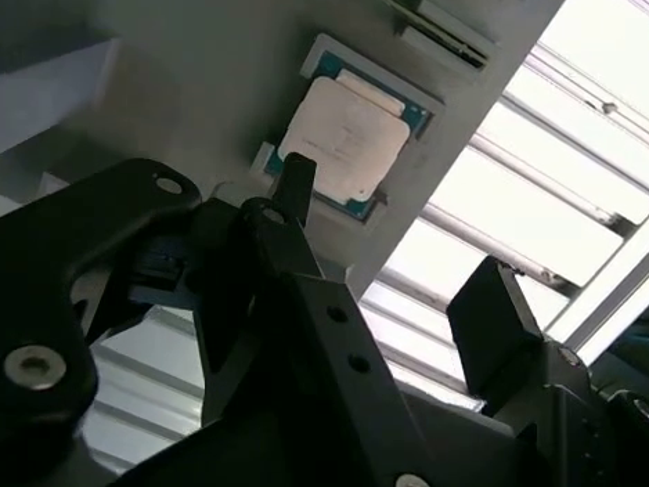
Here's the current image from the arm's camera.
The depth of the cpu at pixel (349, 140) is 21.8 cm.
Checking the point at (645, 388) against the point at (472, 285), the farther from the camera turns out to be the point at (645, 388).
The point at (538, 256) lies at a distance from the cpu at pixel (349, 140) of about 11.3 cm.
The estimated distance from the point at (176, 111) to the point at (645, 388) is 142.0 cm.
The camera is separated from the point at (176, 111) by 23.3 cm.
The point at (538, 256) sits 25.9 cm from the camera.
